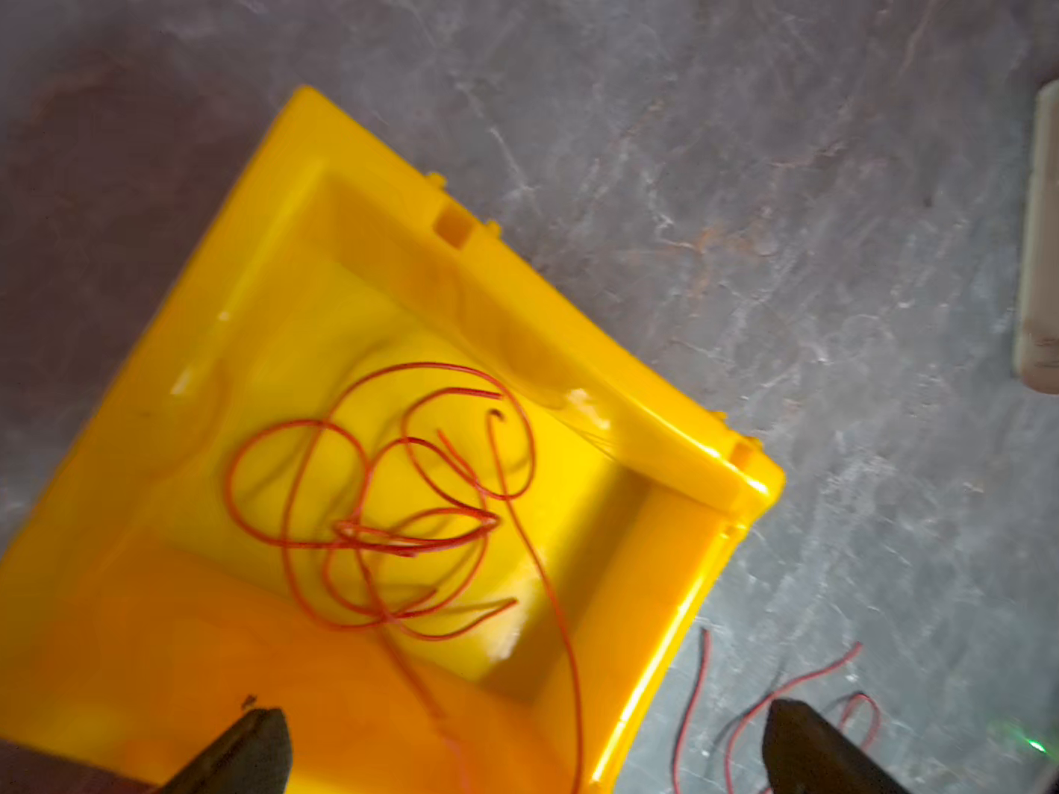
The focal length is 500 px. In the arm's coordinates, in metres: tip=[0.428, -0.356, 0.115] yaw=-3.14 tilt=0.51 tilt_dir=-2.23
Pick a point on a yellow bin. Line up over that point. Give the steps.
Yellow bin: at (360, 156)
Going straight down, the gripper lands at: (443, 571)
Offset right in the picture ≈ -0.027 m
Offset up in the picture ≈ 0.101 m
Picture right, in the arm's axes = (cos(yaw), sin(yaw)) = (cos(-3.14), sin(-3.14)) = (-1.000, -0.002)
Picture up, in the arm's axes = (-sin(yaw), cos(yaw)) = (0.002, -1.000)
Move = offset right * picture right + offset up * picture up = -0.027 * (-1.000, -0.002) + 0.101 * (0.002, -1.000) = (0.027, -0.101) m
Target = tip + move = (0.428, -0.356) + (0.027, -0.101) = (0.455, -0.457) m
Length of the move = sqrt(0.027^2 + (-0.101)^2) = 0.105 m
Lined up before the move (within 0.02 m)? 0.105 >= 0.02, so no
